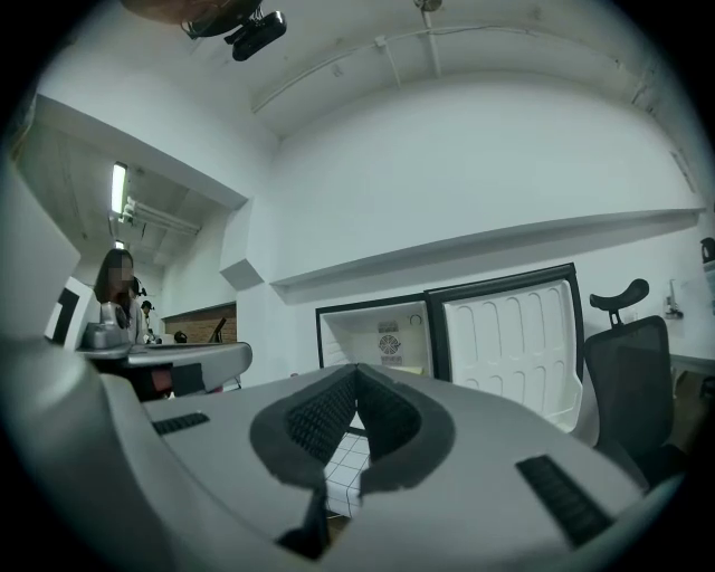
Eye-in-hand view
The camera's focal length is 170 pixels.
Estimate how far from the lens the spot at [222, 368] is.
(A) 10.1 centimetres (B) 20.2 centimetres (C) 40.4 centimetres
A
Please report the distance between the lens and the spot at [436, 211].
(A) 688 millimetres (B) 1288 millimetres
A
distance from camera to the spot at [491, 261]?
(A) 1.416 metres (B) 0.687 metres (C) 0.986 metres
B
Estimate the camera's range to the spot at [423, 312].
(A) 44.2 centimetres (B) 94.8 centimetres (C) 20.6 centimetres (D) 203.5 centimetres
A
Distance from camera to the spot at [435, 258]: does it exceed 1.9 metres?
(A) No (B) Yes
A
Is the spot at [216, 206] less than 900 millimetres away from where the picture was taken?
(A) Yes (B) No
B
